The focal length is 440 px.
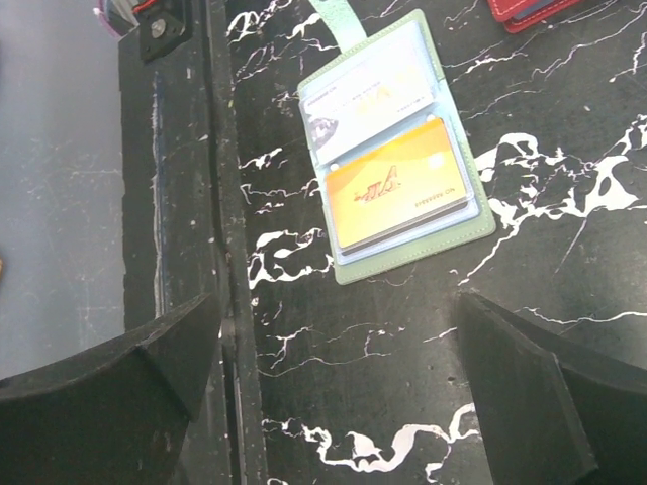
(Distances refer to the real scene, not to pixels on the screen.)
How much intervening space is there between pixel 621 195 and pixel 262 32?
0.979ft

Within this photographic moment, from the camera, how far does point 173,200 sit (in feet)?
1.331

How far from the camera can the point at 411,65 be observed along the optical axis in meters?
0.273

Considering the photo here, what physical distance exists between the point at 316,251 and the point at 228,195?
105 mm

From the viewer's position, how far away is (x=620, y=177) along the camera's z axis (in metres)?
0.208

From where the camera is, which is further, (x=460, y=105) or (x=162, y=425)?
(x=460, y=105)

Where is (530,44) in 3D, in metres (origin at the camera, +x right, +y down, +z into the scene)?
(0.118, -0.112, 0.243)

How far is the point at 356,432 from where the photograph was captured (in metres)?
0.266

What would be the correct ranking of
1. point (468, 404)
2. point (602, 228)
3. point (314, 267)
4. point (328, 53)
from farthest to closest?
point (328, 53) → point (314, 267) → point (468, 404) → point (602, 228)

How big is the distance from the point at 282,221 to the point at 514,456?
0.250 m

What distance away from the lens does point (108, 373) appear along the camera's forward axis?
86 mm

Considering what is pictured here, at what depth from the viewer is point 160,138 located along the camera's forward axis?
429mm

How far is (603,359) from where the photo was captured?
0.265 ft

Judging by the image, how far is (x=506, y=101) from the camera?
246 millimetres

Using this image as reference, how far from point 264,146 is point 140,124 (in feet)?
0.577

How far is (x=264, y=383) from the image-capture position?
313 mm

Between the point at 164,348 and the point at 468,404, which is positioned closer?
the point at 164,348

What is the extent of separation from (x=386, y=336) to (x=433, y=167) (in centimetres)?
10.5

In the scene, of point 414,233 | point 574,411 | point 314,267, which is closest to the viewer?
point 574,411

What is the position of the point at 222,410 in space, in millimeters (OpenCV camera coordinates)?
(-76, 128, 334)

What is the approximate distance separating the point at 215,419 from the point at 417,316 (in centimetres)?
18.4

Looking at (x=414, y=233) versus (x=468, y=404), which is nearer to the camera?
(x=468, y=404)

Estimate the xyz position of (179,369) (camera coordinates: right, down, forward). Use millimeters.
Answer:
(-37, 33, 115)
